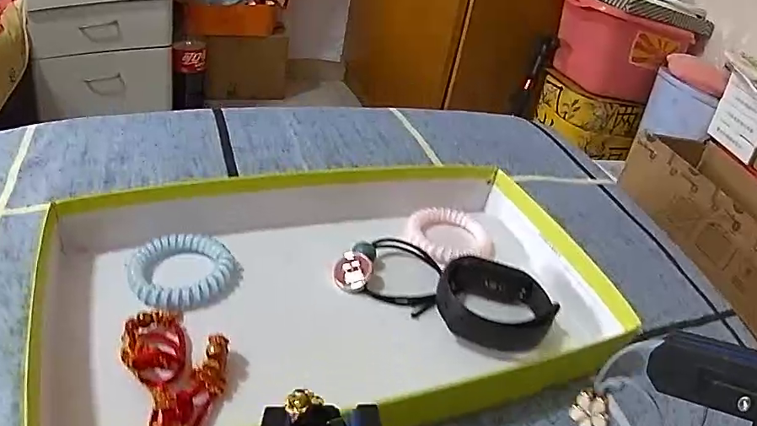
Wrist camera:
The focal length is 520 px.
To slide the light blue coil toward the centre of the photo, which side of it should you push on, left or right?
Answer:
left
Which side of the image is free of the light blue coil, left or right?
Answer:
right
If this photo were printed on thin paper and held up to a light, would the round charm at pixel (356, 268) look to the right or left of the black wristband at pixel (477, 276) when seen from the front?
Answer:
left
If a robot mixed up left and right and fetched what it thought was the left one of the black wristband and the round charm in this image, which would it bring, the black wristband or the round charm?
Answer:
the black wristband
